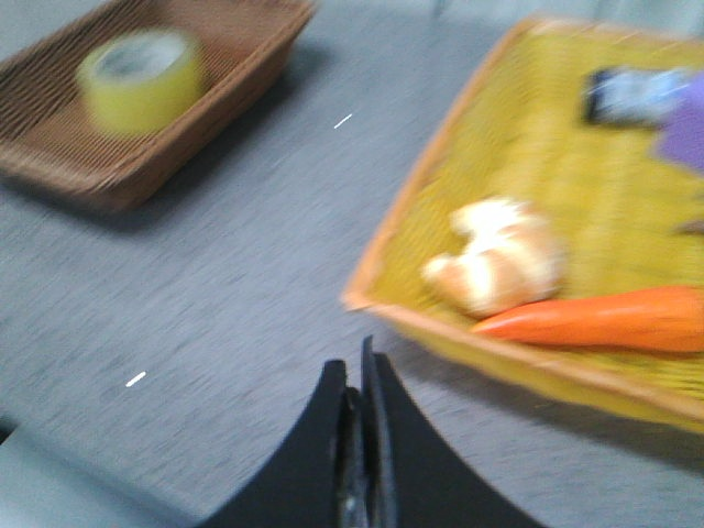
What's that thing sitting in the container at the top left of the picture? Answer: A roll of yellow tape
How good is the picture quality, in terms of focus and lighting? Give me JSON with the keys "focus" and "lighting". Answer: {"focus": "soft and blurry", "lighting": "fairly even indoor light"}
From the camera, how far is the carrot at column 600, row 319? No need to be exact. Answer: Roughly 33 cm.
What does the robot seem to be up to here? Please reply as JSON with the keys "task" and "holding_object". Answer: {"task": "possibly moving items between two containers", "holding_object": false}
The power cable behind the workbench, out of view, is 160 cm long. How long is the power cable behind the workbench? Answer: The power cable is 160 cm long.
